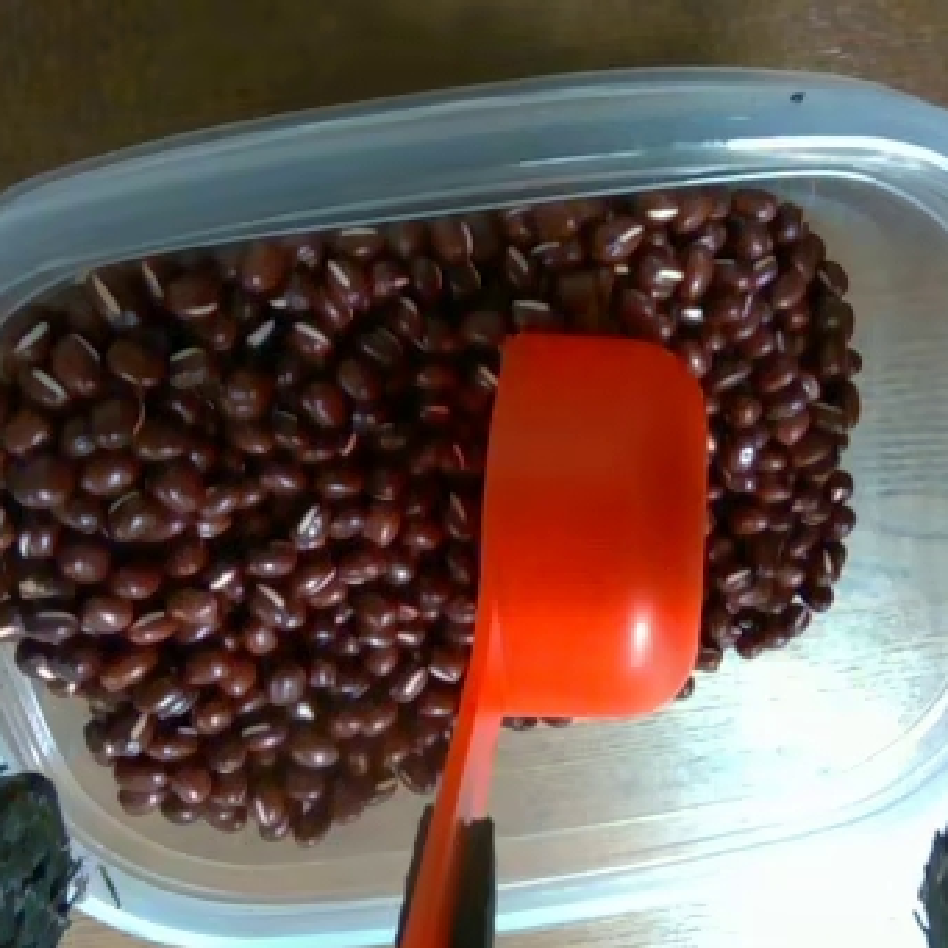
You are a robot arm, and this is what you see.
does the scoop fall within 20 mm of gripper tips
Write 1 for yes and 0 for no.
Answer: 0
